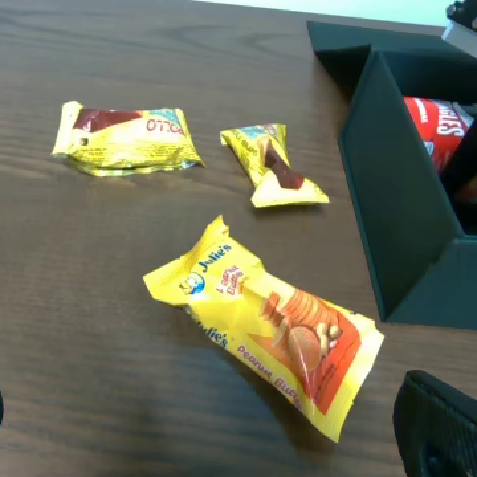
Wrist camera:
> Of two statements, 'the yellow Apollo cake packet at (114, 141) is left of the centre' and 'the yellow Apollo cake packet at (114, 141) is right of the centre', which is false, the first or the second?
the second
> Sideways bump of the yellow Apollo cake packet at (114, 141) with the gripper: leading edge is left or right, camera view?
left
